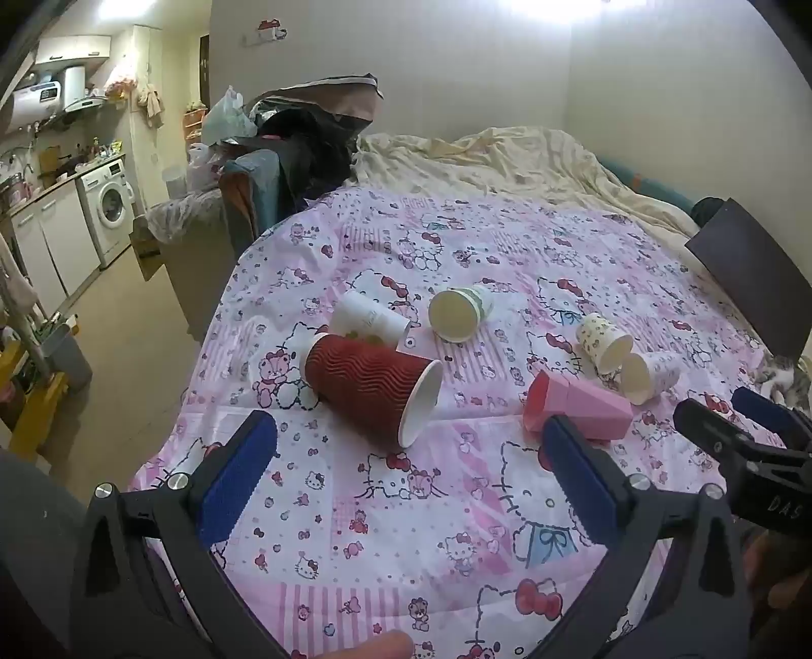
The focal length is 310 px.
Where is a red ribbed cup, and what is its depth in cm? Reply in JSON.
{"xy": [370, 385], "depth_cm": 26.2}
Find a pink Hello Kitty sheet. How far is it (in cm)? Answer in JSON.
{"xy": [452, 541], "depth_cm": 20.2}
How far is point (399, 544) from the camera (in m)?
0.198
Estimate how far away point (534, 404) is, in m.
0.306
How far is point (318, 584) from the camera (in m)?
0.155
